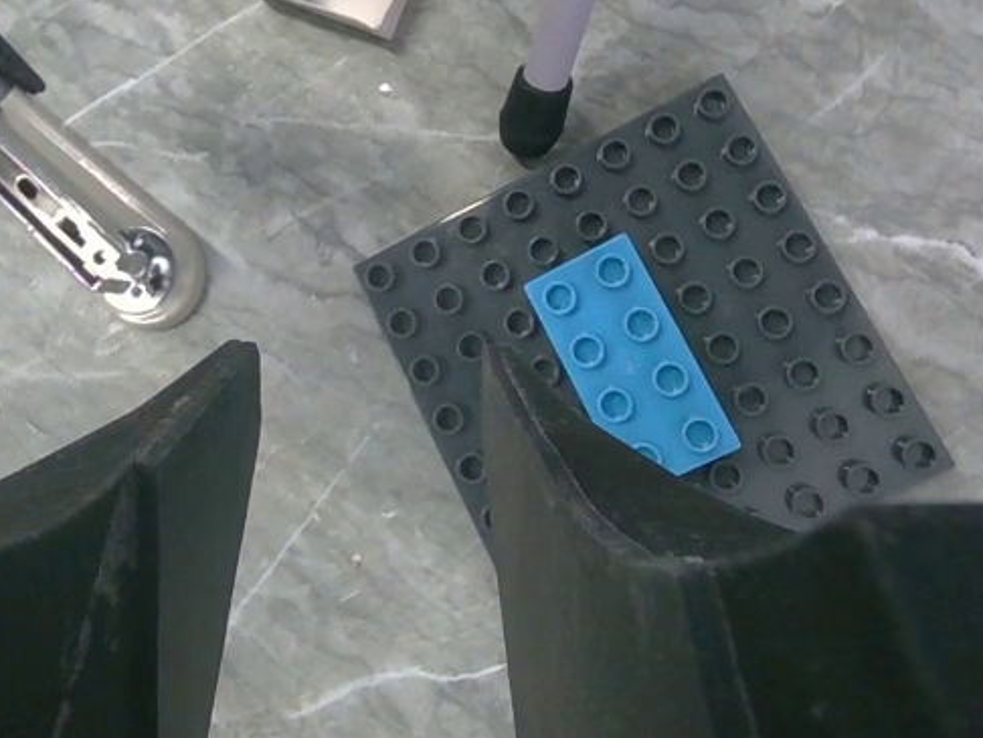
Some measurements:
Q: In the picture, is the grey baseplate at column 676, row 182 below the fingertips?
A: Nope.
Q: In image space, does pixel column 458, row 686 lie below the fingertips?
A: Yep.
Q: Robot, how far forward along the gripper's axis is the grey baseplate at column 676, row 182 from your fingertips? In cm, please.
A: The grey baseplate at column 676, row 182 is 10.2 cm ahead.
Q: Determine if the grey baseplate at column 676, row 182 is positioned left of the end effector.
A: nope
